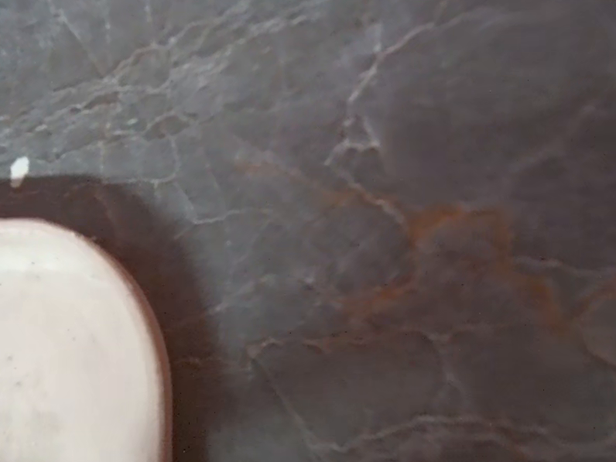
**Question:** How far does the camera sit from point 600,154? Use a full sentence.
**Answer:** In this image, the depth of point 600,154 is roughly 10.4 centimetres.

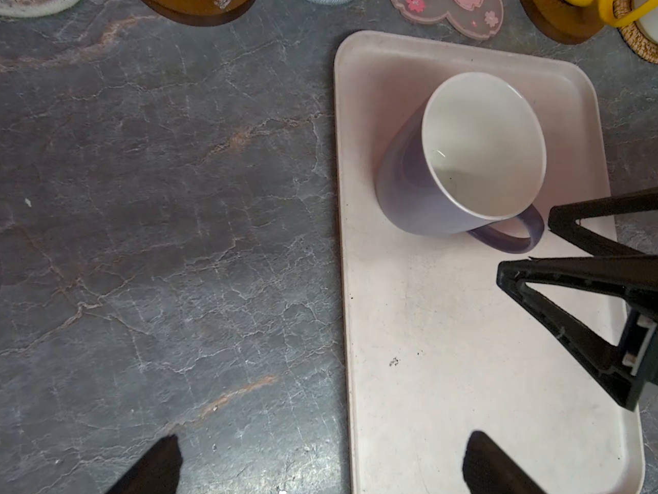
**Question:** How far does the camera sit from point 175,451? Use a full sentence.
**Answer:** In this image, the depth of point 175,451 is roughly 9.1 centimetres.

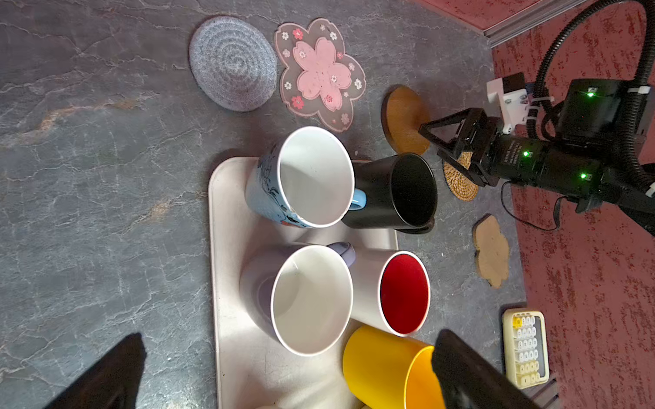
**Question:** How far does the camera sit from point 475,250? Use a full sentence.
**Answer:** In this image, the depth of point 475,250 is roughly 59.7 centimetres.

